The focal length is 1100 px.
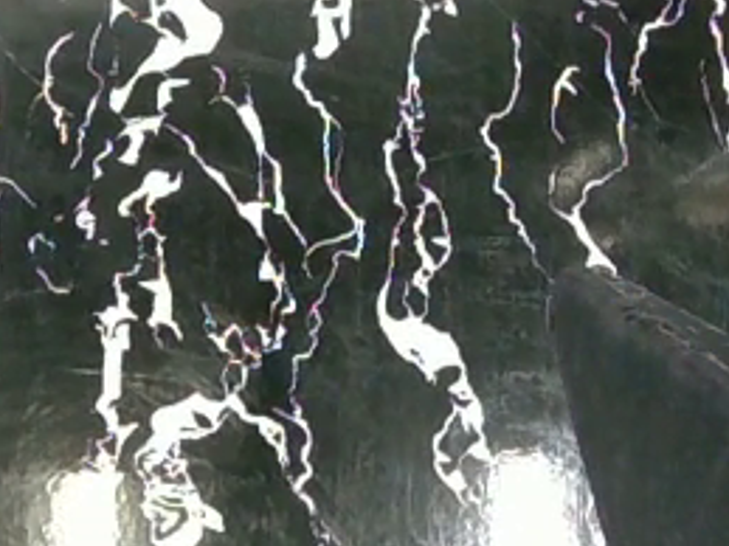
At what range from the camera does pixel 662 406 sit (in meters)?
0.120

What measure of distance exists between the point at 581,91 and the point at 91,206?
0.172m

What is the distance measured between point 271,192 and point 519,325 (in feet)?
0.302

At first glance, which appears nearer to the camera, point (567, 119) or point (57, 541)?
point (57, 541)

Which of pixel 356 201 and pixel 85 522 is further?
pixel 356 201

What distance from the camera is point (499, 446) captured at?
36.0 cm

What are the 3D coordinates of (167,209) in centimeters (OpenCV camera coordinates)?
(-6.7, -2.2, 36.6)

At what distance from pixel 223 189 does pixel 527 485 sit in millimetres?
136

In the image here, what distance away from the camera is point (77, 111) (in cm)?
37.0

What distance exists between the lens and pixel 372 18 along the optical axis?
0.382 m

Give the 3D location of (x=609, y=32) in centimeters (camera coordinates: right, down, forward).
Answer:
(8.5, -8.4, 38.6)

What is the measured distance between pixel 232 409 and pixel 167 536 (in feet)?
0.143

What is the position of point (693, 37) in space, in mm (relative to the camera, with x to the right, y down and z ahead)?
(114, -82, 387)

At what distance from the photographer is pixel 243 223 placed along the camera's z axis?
36.7cm

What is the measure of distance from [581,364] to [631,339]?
1.8 centimetres

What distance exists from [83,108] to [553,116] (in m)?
0.162

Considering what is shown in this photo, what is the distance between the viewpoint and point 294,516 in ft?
1.156

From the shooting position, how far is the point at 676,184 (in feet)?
1.239

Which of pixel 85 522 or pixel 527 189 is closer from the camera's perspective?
pixel 85 522

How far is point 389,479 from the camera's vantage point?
1.168 feet

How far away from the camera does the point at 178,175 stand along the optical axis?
1.210 ft
